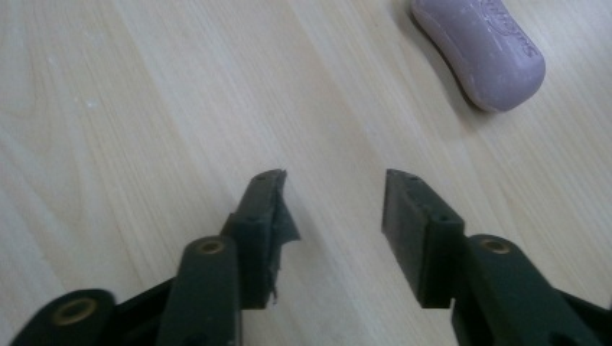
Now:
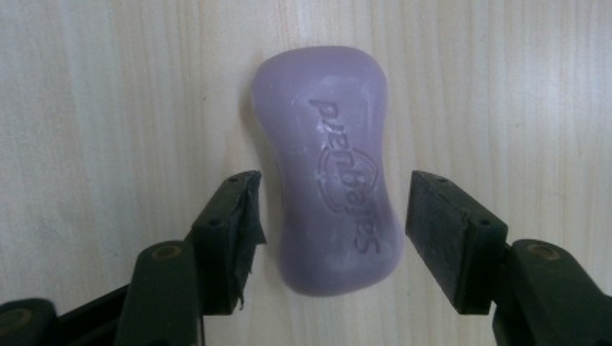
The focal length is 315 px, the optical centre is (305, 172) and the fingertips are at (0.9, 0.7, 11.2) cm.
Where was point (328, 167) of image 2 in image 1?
[488, 12]
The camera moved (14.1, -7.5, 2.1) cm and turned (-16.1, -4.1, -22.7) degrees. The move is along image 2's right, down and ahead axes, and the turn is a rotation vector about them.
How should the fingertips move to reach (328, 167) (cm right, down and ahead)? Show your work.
In image 1: (488, 12)
Lens distortion: small
Corrected for the turn = (488, 12) rotated by (16.1, 4.1, 22.7) degrees = (636, -15)
Shift in x = 636 − 328 = 308 px
Pixels from centre = 636 − 305 = 331 px
Depth = (focal length × move right − pixels from centre × move ahead) ÷ shift = (315 × 14.1 − 331 × 2.1) ÷ 308 = (4441.5 − 695.1) ÷ 308 = 3746.4 ÷ 308 = 12.2 cm
Right of the camera = (x − centre x) × depth ÷ focal length = (328 − 305) × 12.2 ÷ 315 = 0.9 cm
Down from the camera = (y − centre y) × depth ÷ focal length = (167 − 172) × 12.2 ÷ 315 = -0.2 cm
Offset = (right, down, depth) − fingertips = (0.9, -0.2, 12.2) − (0.9, 0.7, 11.2) = (0.0, -0.9, 1.0) cm
Between the fingers? maybe
